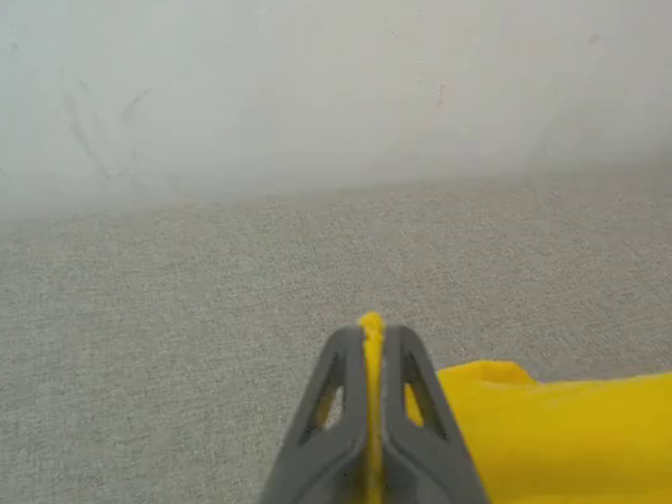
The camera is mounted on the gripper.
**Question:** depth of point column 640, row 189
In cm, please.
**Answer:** 41.8cm

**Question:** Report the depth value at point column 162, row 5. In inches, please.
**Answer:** 15.6in

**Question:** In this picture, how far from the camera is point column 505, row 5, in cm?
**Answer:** 45.2cm

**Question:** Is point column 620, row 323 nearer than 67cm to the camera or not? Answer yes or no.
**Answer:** yes

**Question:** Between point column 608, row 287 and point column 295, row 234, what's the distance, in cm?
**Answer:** 16.9cm

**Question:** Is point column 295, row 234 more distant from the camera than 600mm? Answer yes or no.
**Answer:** no

